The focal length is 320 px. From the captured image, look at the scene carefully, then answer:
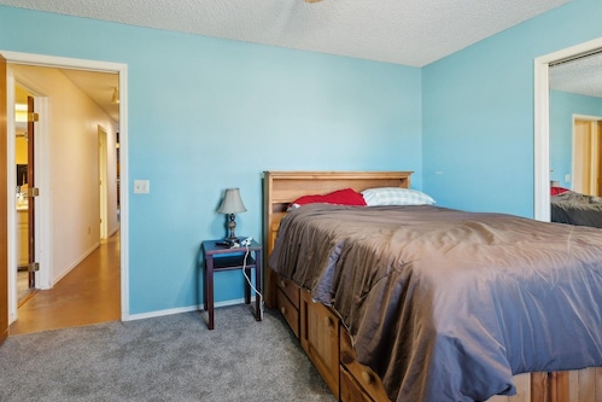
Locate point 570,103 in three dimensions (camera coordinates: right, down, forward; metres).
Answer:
(2.01, -0.74, 2.30)

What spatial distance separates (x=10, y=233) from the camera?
7.94 ft

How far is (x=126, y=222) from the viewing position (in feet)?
8.49

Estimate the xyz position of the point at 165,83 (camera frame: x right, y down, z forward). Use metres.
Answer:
(-1.14, -0.99, 2.61)

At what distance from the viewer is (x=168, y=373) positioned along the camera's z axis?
6.37 feet

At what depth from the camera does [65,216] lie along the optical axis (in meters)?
3.76

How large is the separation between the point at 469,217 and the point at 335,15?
1.77 m

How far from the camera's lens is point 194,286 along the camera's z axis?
282 centimetres

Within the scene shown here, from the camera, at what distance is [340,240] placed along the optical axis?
1618mm

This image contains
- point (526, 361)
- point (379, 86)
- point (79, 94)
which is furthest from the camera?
point (79, 94)

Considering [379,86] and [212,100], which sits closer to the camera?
[212,100]

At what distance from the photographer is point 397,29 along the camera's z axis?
2560 millimetres

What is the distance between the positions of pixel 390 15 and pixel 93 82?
360 centimetres

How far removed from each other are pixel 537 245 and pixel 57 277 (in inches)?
171

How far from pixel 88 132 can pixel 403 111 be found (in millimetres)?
4438

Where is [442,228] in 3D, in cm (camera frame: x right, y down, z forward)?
(76, 14, 172)

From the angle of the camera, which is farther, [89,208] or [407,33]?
[89,208]

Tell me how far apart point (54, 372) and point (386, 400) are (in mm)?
1926

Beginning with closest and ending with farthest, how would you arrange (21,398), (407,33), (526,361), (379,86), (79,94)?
(526,361), (21,398), (407,33), (379,86), (79,94)

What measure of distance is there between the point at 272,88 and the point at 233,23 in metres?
0.65

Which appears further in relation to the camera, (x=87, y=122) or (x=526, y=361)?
(x=87, y=122)

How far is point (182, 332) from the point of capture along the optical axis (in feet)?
8.00

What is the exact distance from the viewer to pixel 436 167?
3.39 meters
